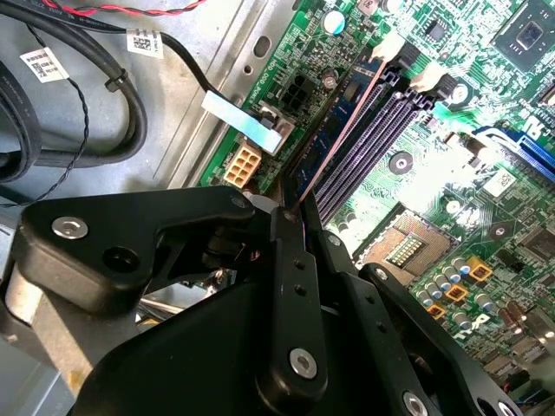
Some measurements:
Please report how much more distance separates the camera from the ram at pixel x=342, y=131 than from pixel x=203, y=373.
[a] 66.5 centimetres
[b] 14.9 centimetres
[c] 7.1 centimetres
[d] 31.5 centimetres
[c] 7.1 centimetres
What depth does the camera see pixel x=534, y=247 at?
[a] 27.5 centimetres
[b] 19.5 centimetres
[b] 19.5 centimetres
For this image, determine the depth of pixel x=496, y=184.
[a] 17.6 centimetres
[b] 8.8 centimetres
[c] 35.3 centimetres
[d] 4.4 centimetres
[a] 17.6 centimetres
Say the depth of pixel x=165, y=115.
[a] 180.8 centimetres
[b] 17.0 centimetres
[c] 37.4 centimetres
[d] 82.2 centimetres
[b] 17.0 centimetres
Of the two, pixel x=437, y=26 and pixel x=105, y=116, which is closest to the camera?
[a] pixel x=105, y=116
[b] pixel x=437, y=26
[b] pixel x=437, y=26
